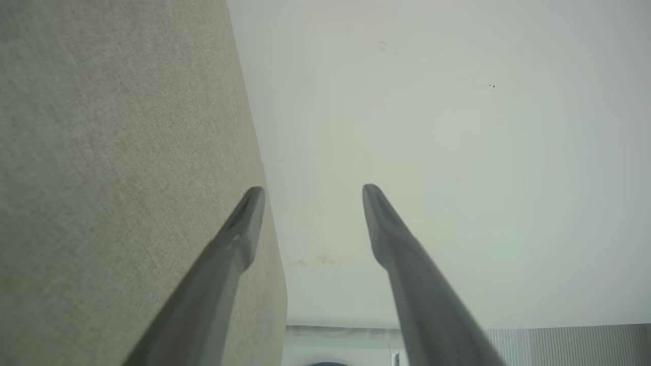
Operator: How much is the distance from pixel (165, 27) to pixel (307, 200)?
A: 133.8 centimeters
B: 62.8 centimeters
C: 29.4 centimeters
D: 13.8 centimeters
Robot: B
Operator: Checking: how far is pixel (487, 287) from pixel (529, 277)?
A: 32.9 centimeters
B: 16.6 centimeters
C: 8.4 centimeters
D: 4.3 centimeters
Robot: B
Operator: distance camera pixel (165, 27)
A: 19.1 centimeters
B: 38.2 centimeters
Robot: A
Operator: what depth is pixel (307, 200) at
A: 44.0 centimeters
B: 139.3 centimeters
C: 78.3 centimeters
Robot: C
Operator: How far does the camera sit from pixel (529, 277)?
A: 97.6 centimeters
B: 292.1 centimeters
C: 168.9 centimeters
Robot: A
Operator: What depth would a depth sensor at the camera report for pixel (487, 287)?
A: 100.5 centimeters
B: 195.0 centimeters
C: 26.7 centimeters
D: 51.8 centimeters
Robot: A
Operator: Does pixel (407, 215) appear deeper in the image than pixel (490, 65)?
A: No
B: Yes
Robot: B
